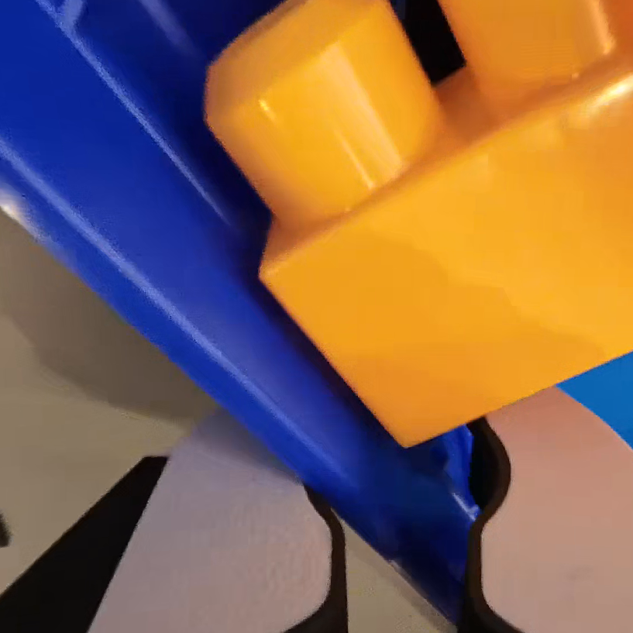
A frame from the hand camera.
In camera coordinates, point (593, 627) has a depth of 62 millimetres.
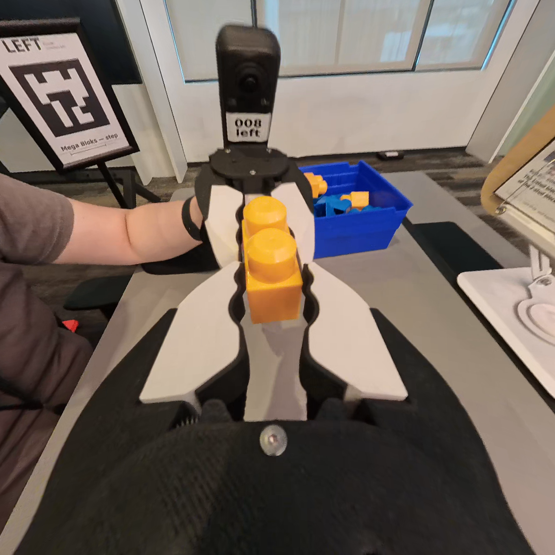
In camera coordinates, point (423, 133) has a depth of 2677 millimetres.
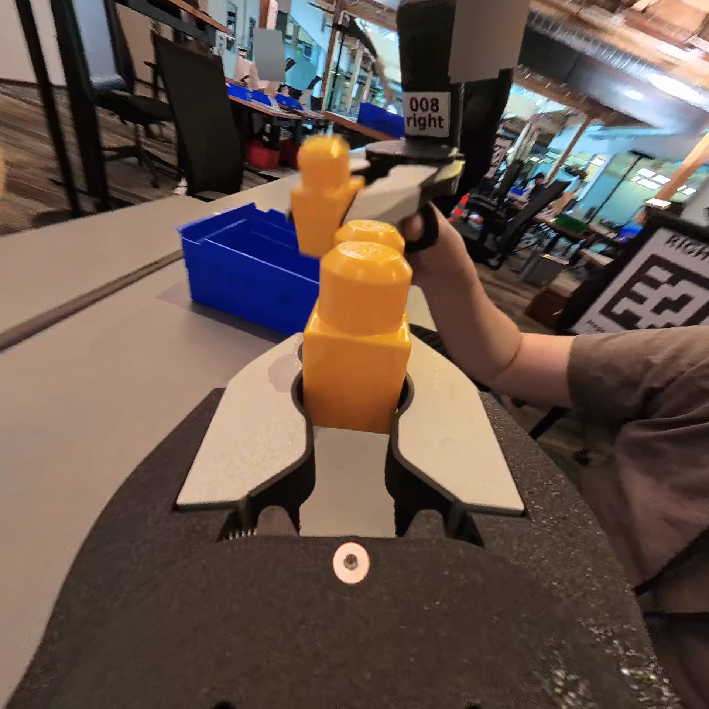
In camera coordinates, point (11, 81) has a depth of 3575 millimetres.
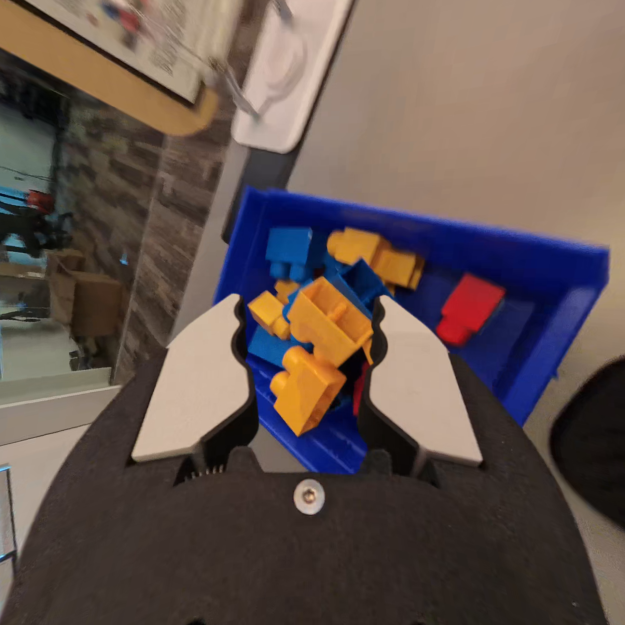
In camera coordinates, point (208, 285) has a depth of 497 millimetres.
